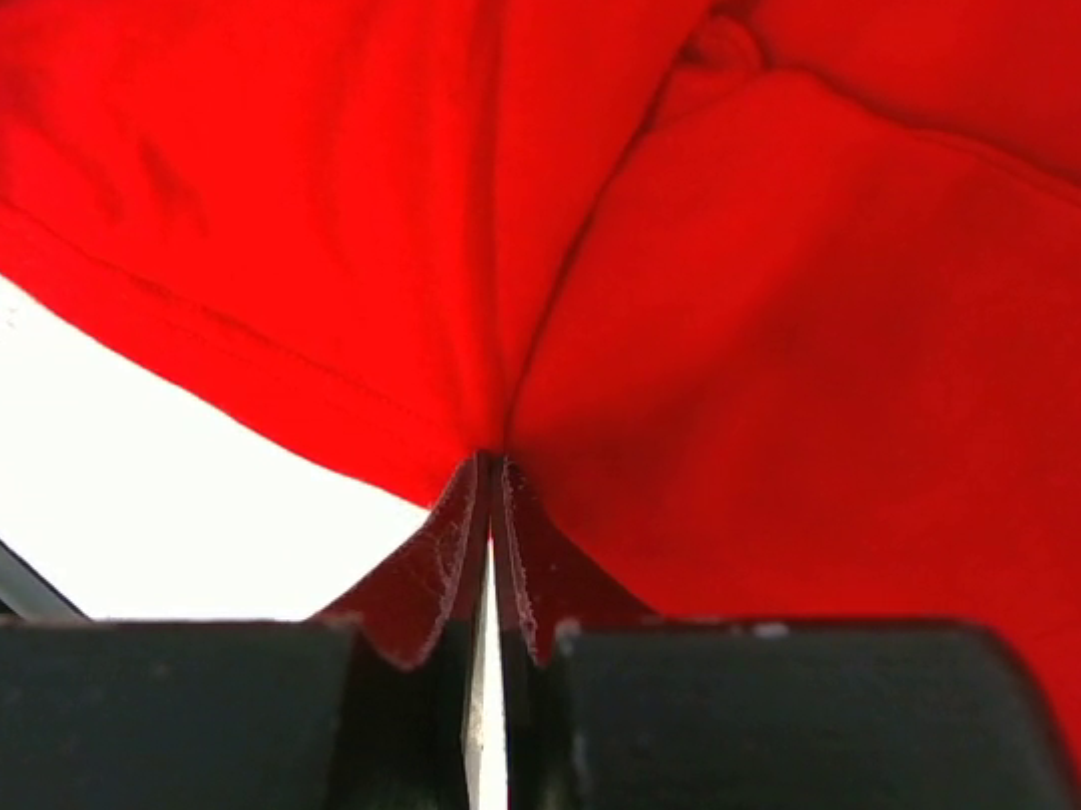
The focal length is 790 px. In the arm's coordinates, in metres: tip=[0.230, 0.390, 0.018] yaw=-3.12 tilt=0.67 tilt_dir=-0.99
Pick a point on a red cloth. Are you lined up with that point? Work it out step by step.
Red cloth: at (718, 203)
Spot straight below the gripper: (490, 479)
Offset right in the image ≈ 0.038 m
Offset up in the image ≈ 0.053 m
Image right, in the arm's axes = (cos(yaw), sin(yaw)) = (cos(-3.12), sin(-3.12)) = (-1.000, -0.022)
Image up, in the arm's axes = (-sin(yaw), cos(yaw)) = (0.022, -1.000)
Move = offset right × image right + offset up × image up = 0.038 × (-1.000, -0.022) + 0.053 × (0.022, -1.000) = (-0.037, -0.054) m
New position = tip + move = (0.230, 0.390) + (-0.037, -0.054) = (0.193, 0.336) m
Distance to move = √((-0.037)² + (-0.054)²) = 0.065 m
Lined up (within 0.02 m)? 0.065 ≥ 0.02, so no
